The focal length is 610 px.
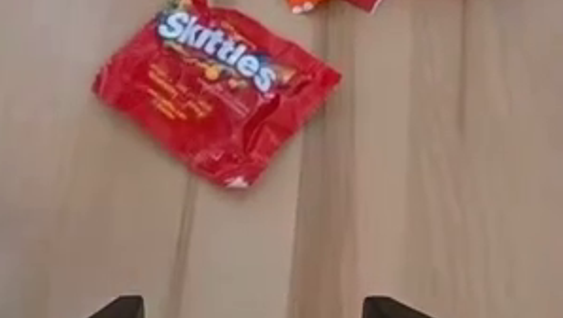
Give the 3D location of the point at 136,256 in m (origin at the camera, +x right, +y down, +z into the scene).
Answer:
(-0.059, 0.039, 0.240)

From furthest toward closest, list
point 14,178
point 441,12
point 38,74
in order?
point 441,12 > point 38,74 > point 14,178

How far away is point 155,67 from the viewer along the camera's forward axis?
26.7 centimetres

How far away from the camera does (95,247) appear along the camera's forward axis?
23.9 cm

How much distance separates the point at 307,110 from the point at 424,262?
0.267 feet

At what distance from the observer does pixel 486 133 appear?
0.29m

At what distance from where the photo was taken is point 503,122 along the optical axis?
0.30 m

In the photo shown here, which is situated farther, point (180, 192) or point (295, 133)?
point (295, 133)

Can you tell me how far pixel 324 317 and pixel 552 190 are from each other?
0.12m

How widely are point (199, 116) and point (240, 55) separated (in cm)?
3.3

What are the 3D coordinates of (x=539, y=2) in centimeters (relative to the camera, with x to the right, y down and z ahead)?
(12.6, -7.6, 33.0)

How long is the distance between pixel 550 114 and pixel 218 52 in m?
0.16

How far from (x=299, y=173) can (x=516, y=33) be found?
0.443ft

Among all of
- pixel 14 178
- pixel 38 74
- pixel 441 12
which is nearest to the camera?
pixel 14 178

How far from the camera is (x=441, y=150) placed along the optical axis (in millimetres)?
286

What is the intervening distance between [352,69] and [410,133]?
40mm

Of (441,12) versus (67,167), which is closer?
(67,167)

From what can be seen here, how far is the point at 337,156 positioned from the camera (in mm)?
275

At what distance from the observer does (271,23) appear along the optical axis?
0.30 m

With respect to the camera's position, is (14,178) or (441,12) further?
(441,12)

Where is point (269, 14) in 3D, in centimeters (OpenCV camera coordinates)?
(-0.7, -6.7, 29.8)

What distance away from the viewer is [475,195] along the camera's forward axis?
0.919 ft

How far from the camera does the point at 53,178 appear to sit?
24.6cm
